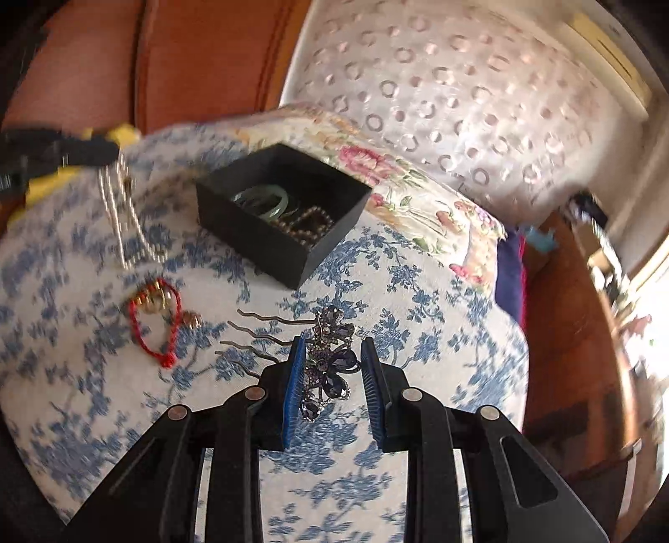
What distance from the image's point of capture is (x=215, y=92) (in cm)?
80.8

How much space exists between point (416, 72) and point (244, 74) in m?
1.265

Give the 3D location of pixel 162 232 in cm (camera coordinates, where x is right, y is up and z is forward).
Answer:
(-17.4, 5.1, 21.7)

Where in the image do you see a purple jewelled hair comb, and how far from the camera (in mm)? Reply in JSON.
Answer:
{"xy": [326, 368], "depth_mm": 113}

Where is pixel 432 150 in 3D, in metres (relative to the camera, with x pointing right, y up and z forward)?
(0.776, 1.026, 1.712)

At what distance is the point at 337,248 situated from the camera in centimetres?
27.3

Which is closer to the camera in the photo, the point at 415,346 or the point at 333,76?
the point at 415,346

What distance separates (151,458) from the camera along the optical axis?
0.045m

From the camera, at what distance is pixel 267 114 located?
3.365 ft

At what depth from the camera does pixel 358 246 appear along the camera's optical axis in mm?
285

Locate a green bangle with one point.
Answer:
(264, 203)

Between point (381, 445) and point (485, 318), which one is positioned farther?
point (485, 318)

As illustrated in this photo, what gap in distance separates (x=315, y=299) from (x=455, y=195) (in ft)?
3.920

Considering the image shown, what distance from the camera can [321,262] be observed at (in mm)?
255

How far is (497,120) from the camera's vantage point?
1.300 m

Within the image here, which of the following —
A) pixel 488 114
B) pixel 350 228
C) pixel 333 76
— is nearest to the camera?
pixel 350 228

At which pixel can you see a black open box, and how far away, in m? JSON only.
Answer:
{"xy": [251, 234], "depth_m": 0.202}

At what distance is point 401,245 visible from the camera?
307mm

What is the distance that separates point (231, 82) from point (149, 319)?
46.90 inches

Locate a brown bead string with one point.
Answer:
(307, 228)

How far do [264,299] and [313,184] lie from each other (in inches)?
5.82
